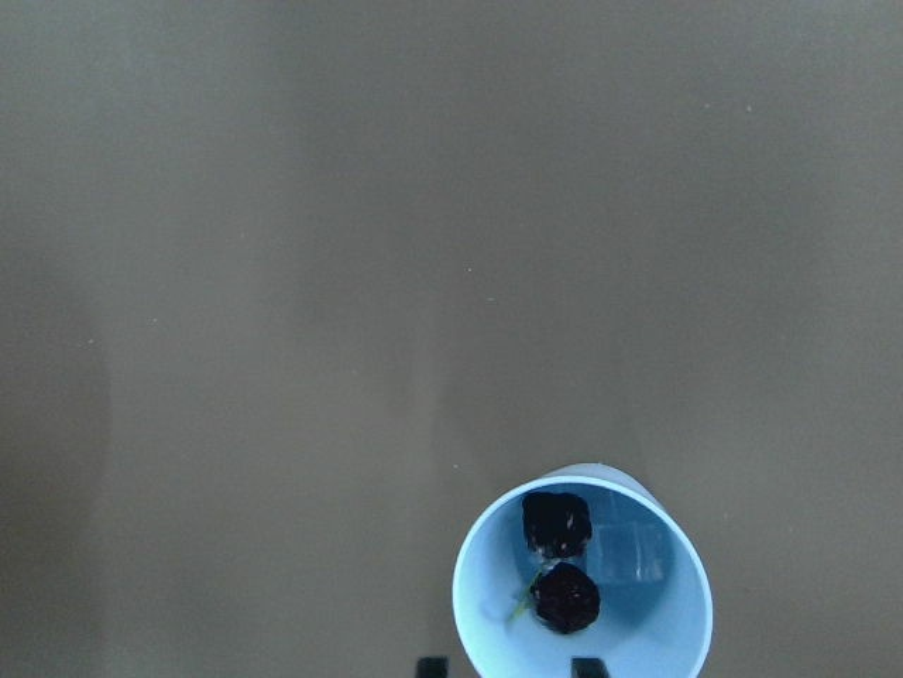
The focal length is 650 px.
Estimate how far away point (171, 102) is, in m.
0.335
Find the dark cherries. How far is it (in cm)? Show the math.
Location: (560, 567)
Edges: (542, 622), (587, 577)
Span in the image = √((587 - 542)² + (622 - 577)²) = 64 px
True span ≈ 2.3 cm
Distance from the camera = focal length · true span / span in the image = 650 · 2.3 / 64 = 23.4 cm
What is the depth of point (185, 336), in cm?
33.2
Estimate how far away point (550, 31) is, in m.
0.281
